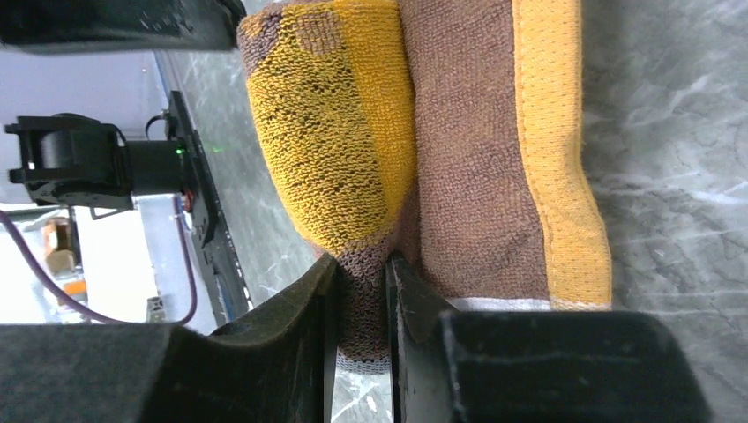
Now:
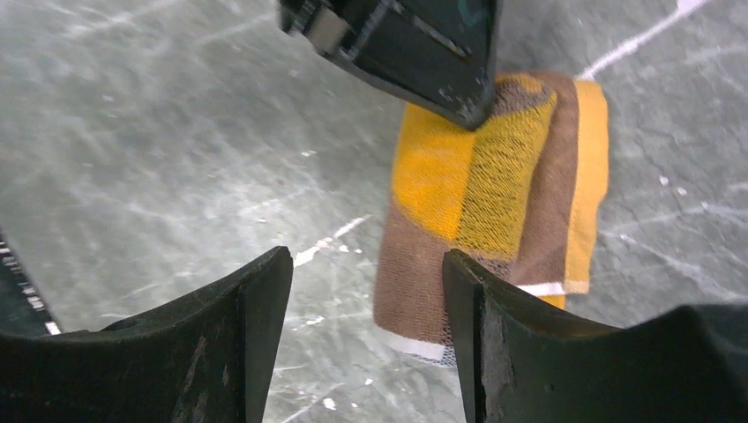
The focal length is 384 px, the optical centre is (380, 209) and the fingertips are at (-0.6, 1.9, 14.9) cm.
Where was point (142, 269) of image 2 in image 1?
[269, 251]
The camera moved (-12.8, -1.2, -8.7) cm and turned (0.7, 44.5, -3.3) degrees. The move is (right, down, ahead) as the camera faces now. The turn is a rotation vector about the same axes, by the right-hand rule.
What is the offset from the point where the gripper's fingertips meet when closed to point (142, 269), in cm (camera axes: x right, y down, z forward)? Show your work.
Same point in image 1: (269, 251)
Lens distortion: small
Corrected for the turn = (269, 251) rotated by (-0.7, -44.5, 3.3) degrees = (-310, 272)
Parallax in x = -310 - 142 = -452 px
Pixels from centre = -310 - 380 = -690 px
Depth = (focal length * move right - pixels from centre * move ahead) / parallax = (384 * (-12.8) - (-690) * (-8.7)) / (-452) = (-4915.2 - 6003) / (-452) = -10918.2 / (-452) = 24.2 cm
Right of the camera ≈ -15.2 cm
Down from the camera ≈ 3.8 cm
From the fingertips = (right, down, depth) - fingertips = (-15.2, 3.8, 24.2) - (-0.6, 1.9, 14.9) = (-14.6, 1.9, 9.3) cm
Between the fingers? no
